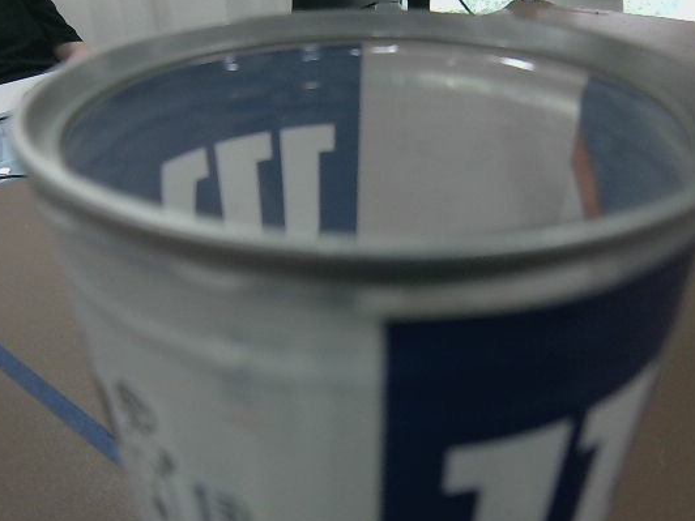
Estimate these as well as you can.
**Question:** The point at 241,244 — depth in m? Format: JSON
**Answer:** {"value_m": 0.084}

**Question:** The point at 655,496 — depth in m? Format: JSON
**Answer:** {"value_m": 0.266}

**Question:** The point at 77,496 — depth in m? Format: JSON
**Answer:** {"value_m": 0.266}

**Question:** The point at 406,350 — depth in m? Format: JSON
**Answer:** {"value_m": 0.089}

